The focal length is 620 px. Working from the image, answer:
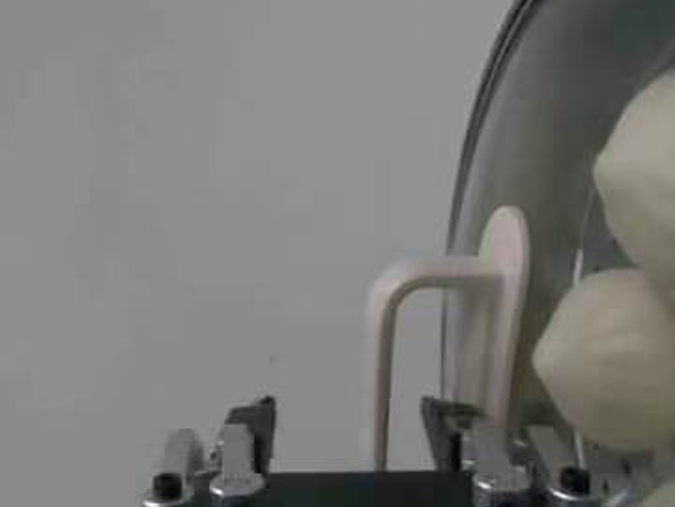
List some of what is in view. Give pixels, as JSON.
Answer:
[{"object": "cover", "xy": [511, 163]}]

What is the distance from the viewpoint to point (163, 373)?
19.61 inches

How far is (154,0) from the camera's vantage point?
48.0cm

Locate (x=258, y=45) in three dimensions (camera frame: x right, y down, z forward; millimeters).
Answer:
(-62, -163, 486)

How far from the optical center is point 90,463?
19.65 inches

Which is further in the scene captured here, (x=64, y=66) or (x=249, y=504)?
(x=64, y=66)

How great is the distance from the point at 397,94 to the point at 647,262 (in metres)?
0.308

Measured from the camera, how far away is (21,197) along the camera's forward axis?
48.5 centimetres

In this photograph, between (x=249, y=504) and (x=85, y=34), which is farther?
(x=85, y=34)

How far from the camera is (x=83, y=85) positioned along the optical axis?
0.483 metres

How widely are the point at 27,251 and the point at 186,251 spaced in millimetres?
129

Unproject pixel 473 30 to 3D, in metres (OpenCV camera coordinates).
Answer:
(0.108, -0.177, 0.496)

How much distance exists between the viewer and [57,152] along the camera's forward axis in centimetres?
48.5

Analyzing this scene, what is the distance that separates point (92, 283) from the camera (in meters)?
0.491

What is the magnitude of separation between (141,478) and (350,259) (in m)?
0.253

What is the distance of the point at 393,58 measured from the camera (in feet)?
1.618

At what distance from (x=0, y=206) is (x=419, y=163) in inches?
13.34
